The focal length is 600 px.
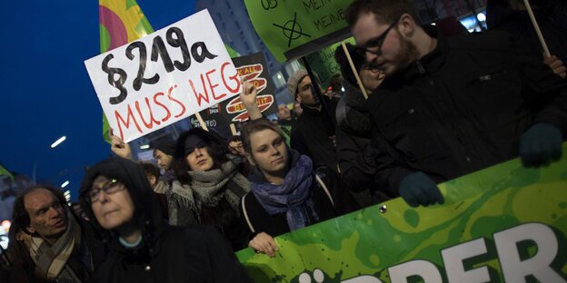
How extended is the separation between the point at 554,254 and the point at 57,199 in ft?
10.9

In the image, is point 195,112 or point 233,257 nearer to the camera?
point 233,257

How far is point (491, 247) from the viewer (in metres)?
2.71

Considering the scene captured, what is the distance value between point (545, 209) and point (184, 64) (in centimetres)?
413

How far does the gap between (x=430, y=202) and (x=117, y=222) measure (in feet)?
4.75

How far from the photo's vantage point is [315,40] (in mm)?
4824

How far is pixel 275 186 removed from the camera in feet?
12.0

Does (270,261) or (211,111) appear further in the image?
(211,111)

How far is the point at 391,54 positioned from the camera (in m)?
2.88

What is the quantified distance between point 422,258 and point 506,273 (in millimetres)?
374

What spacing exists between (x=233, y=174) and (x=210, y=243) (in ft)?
6.42

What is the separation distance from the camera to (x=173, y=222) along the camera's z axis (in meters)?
4.59

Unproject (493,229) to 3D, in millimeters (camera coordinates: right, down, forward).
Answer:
(957, 399, 2711)

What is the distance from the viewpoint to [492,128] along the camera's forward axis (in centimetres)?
274

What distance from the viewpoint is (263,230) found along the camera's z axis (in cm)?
364

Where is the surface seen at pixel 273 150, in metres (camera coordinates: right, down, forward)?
(-0.06, 0.05, 3.78)

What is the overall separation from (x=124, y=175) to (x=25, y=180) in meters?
71.0

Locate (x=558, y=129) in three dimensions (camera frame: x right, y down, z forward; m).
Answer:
(1.14, -0.05, 2.46)

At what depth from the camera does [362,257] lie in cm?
296

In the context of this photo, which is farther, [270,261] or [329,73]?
[329,73]

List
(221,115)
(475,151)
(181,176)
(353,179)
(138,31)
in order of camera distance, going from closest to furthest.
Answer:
(475,151)
(353,179)
(181,176)
(138,31)
(221,115)

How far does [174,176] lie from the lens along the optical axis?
504 cm

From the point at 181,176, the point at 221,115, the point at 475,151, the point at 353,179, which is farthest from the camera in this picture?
the point at 221,115
